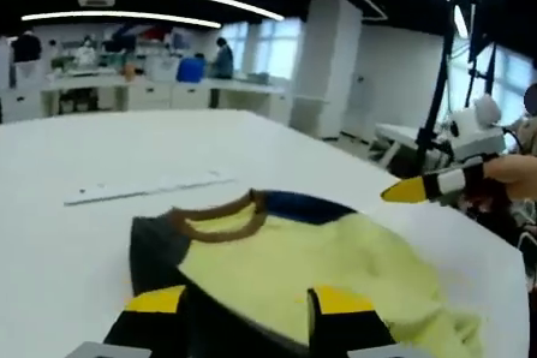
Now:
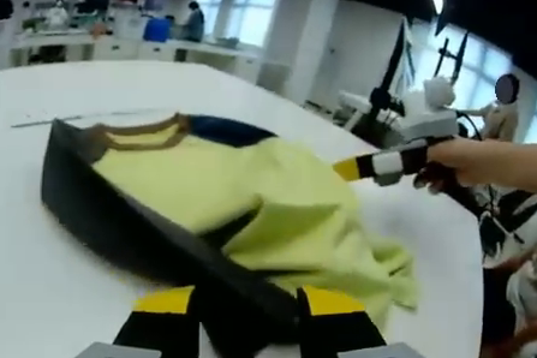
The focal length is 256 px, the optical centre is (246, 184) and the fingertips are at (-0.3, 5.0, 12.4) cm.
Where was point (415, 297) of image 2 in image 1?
[479, 355]
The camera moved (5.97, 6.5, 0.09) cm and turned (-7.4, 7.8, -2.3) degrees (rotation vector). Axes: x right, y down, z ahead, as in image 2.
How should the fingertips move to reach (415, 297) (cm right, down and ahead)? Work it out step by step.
Same point in image 1: (479, 355)
Lens distortion: too large to triangulate
Depth by eye ≈ 18.7 cm
Right of the camera ≈ 16.1 cm
Down from the camera ≈ 10.8 cm
Offset = (right, down, depth) - fingertips = (16.1, 10.8, 18.7) - (-0.3, 5.0, 12.4) = (16.4, 5.8, 6.3) cm
Would the fingertips close on that exact spot? no
